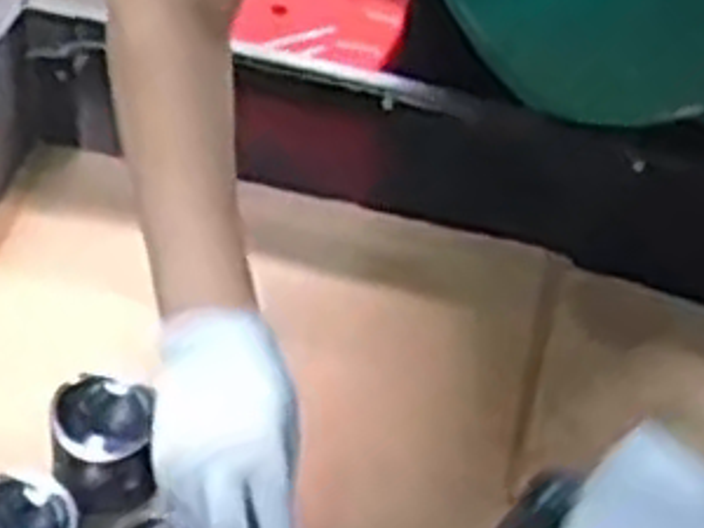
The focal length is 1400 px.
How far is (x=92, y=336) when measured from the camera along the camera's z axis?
3.547 feet

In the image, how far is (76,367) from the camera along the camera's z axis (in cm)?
105.3

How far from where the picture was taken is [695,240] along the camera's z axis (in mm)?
1206

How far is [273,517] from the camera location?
83.2 cm

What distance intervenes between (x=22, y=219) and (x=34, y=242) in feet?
0.116

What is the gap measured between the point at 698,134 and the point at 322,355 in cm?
34.9

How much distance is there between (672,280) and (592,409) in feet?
0.458

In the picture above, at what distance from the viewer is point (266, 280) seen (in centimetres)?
115.1

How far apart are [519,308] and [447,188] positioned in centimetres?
15.1

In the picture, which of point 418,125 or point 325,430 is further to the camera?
point 418,125

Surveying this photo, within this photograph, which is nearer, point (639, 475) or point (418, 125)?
point (639, 475)

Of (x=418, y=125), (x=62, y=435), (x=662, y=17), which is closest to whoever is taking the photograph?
(x=662, y=17)

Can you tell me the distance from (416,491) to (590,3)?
386 millimetres

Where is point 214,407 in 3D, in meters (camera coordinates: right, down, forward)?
(-0.083, 0.086, 0.841)

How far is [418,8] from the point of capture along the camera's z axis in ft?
4.142

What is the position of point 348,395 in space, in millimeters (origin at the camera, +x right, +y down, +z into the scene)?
(-3, 103, 1105)

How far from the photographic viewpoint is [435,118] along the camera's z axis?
1244mm

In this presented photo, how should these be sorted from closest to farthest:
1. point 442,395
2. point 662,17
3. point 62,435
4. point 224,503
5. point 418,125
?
point 224,503 < point 662,17 < point 62,435 < point 442,395 < point 418,125

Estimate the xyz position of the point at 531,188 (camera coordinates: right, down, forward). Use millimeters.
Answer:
(154, -64, 1245)

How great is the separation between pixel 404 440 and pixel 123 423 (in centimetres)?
22.1

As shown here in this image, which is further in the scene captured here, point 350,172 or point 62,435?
point 350,172

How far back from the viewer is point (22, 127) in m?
1.240

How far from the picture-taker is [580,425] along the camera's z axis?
117.1cm
